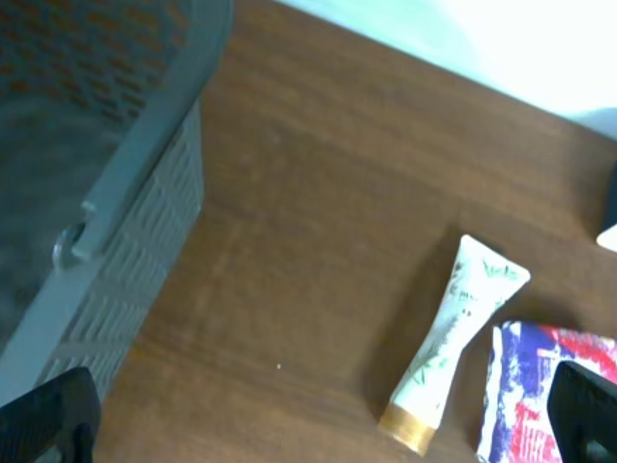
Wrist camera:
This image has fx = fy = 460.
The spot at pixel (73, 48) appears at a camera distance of 37 centimeters.
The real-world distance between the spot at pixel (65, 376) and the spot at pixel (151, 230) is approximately 22 centimeters.
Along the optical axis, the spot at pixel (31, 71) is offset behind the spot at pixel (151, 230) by 13 centimeters.
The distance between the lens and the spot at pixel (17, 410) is 8 centimeters.
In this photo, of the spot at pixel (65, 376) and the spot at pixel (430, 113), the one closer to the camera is the spot at pixel (65, 376).
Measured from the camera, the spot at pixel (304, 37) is 55 centimeters away.
